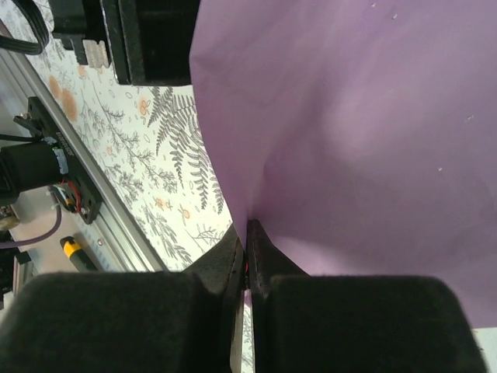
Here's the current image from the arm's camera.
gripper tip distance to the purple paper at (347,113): 7.7 centimetres
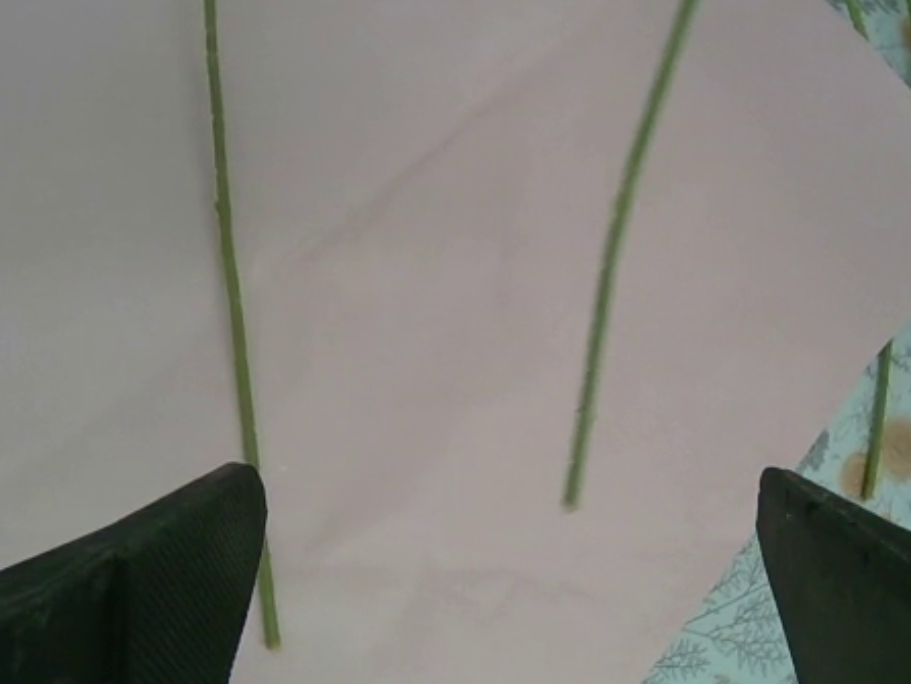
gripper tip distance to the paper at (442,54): 30.0 centimetres
